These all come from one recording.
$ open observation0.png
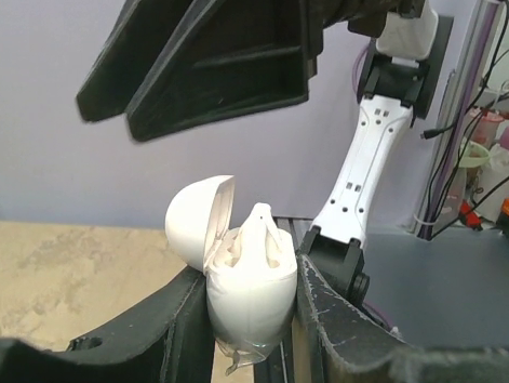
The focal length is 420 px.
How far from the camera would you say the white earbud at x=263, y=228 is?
~123 millimetres
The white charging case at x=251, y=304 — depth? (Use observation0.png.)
~103 millimetres
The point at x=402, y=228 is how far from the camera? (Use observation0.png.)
~796 millimetres
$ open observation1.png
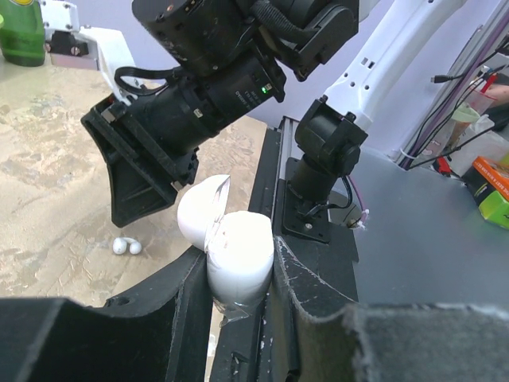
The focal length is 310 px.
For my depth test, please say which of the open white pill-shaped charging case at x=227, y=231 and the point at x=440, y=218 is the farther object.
The point at x=440, y=218
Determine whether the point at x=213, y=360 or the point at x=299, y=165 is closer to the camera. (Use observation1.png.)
The point at x=213, y=360
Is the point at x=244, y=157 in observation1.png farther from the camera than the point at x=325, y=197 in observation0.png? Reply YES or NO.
NO
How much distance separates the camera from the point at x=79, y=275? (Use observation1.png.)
~287 millimetres
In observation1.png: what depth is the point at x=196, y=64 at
~209 millimetres
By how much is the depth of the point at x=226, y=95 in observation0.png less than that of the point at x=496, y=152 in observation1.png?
560 millimetres
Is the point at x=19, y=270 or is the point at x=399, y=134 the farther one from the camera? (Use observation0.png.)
The point at x=19, y=270
